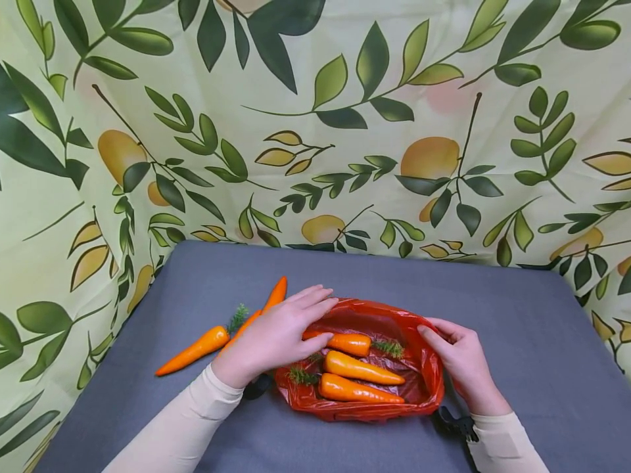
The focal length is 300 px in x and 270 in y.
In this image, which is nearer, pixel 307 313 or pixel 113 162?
pixel 307 313

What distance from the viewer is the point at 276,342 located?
0.426 meters

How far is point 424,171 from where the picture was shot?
58.0cm

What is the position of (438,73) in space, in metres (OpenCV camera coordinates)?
(0.178, -0.262, 0.448)

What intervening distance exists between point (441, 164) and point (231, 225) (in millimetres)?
508

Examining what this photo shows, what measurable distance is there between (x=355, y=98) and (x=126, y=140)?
44.1 cm

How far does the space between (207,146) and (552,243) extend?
2.514 ft

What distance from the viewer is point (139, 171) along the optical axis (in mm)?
627

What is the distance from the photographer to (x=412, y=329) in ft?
1.787

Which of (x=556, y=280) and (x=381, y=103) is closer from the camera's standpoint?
(x=381, y=103)

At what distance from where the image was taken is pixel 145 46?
1.419ft

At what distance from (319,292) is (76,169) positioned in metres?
0.416

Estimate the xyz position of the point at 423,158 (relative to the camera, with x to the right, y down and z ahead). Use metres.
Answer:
(0.195, -0.157, 0.558)

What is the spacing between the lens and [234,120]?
0.521m

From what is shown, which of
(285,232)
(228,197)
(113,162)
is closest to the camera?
(113,162)

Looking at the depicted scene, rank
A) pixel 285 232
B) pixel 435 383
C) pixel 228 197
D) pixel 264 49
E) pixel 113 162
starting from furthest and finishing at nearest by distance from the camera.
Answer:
pixel 285 232 > pixel 228 197 > pixel 113 162 > pixel 435 383 > pixel 264 49

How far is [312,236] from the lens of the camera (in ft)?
2.581

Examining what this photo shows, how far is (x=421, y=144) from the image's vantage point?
54.0 centimetres

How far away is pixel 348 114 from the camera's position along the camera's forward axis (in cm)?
50.6

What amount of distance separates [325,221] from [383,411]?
440mm

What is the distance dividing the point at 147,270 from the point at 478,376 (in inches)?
25.38

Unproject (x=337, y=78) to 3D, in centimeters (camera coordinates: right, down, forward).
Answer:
(3.2, -26.4, 45.8)

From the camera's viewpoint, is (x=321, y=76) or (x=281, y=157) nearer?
(x=321, y=76)
